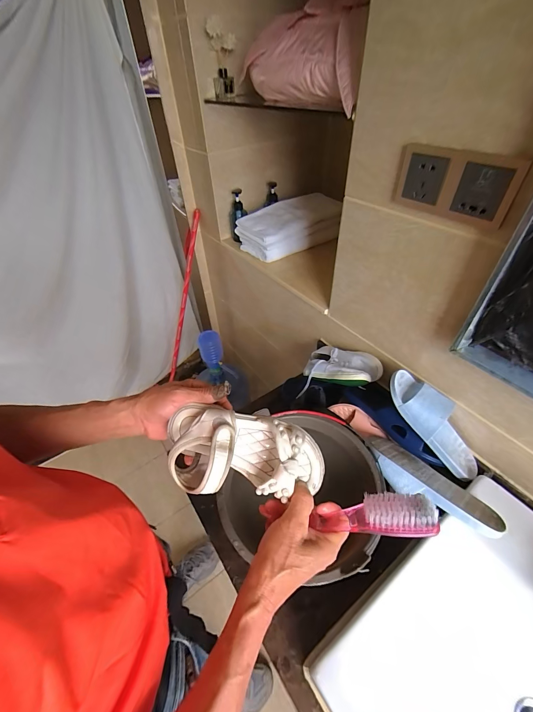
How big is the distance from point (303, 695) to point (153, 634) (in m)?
0.34

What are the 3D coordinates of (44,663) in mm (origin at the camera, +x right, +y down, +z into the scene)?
(-134, 185, 178)

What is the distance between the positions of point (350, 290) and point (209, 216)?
733mm

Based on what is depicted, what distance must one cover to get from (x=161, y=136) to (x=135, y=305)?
651 millimetres

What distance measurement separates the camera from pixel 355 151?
0.56m

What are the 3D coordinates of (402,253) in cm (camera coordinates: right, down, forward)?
(26.5, -19.9, 57.8)

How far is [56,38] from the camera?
83.1 cm

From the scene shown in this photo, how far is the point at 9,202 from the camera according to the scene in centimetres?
99.8

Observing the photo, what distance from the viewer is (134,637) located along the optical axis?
0.884ft

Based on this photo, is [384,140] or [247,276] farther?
[247,276]

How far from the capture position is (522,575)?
1.491ft

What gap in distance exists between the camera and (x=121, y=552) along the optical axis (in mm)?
298

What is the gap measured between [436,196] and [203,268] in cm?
110.1

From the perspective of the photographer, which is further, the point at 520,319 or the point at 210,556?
the point at 210,556

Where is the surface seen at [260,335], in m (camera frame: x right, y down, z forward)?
(-0.027, -0.094, 1.334)

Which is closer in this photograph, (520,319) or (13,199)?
(520,319)

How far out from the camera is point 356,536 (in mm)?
455

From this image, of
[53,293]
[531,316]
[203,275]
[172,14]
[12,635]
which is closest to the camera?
[12,635]

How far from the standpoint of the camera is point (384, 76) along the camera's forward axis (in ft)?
1.56

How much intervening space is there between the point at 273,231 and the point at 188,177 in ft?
1.49

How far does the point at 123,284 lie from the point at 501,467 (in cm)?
134.1

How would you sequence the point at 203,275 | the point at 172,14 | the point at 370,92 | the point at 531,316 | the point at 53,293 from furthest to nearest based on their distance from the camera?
the point at 203,275 > the point at 53,293 > the point at 172,14 > the point at 370,92 > the point at 531,316

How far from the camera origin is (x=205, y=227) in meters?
1.23
